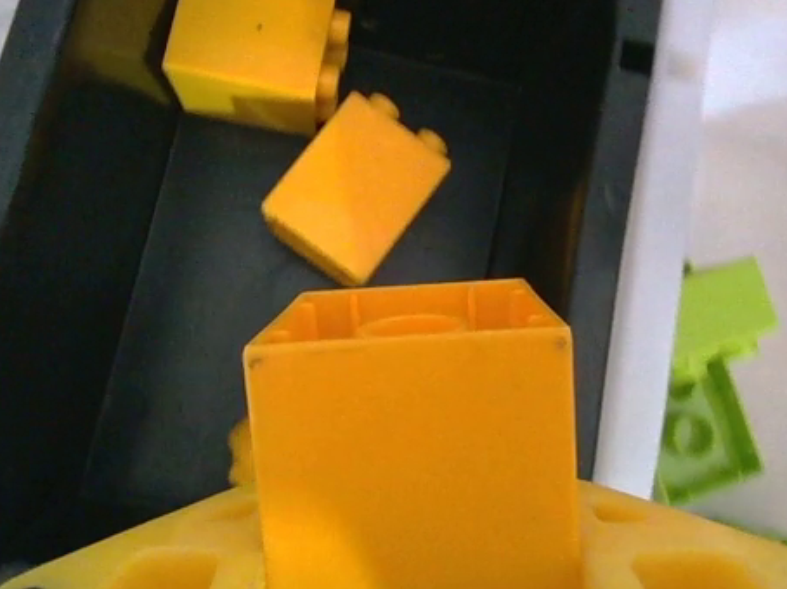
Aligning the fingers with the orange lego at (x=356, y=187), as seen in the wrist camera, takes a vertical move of 1.4 cm up.
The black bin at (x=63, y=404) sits 15.9 cm from the camera.
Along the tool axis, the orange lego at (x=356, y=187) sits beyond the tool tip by 9.1 cm.
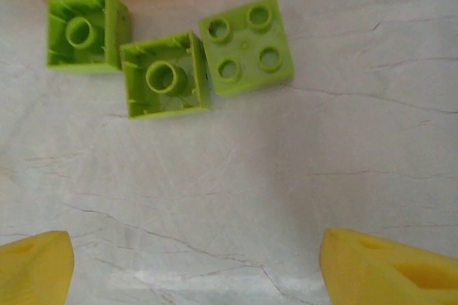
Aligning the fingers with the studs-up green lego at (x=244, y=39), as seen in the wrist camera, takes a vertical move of 4.7 cm up.
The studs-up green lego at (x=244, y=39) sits 12.6 cm from the camera.
